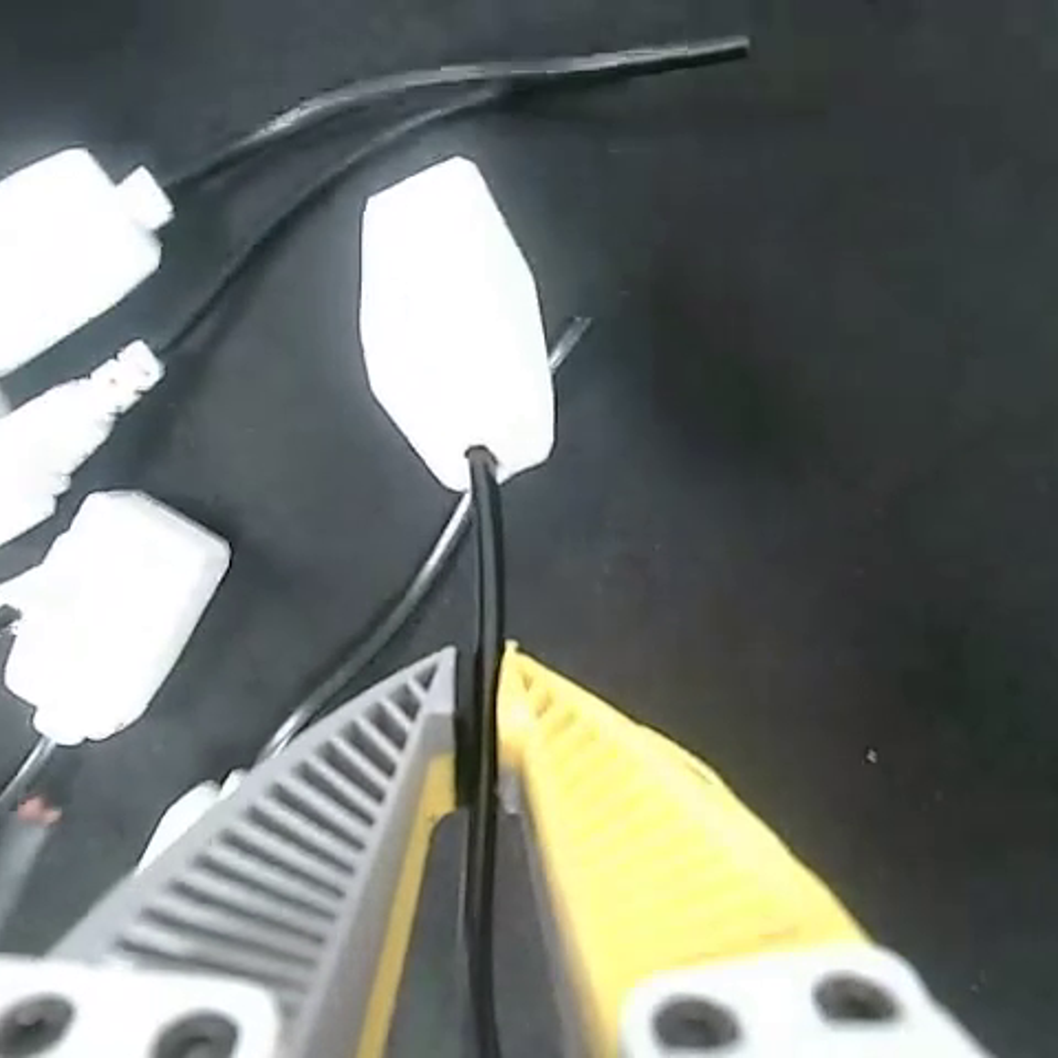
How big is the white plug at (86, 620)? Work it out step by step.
Physical span ~ 5.2 cm
Opposite edges: (33, 710), (156, 504)
Span in the image = sqrt((156 - 33)**2 + (710 - 504)**2) = 240 px
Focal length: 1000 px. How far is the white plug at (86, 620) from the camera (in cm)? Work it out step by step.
Depth = focal length * physical span / span in the image = 1000 * 5.2 / 240 = 21.7 cm
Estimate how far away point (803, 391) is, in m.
0.21
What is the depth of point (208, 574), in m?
0.21
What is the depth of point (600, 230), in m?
0.21
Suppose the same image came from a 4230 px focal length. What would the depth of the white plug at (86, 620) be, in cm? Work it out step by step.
Depth = focal length * physical span / span in the image = 4230 * 5.2 / 240 = 91.7 cm
